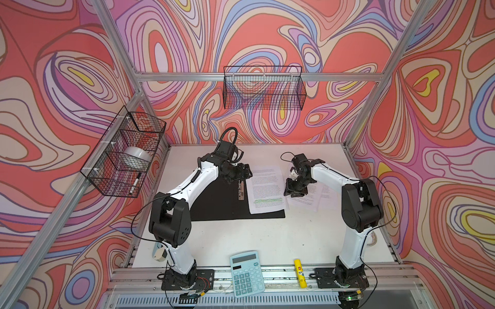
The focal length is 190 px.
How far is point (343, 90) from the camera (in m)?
1.01
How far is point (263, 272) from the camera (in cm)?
77.7
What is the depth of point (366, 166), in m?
1.09
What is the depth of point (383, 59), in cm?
87.4
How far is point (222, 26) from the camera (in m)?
0.79
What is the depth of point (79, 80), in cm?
63.2
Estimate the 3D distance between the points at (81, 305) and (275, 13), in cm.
126.8
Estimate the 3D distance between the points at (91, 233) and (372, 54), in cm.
136.1
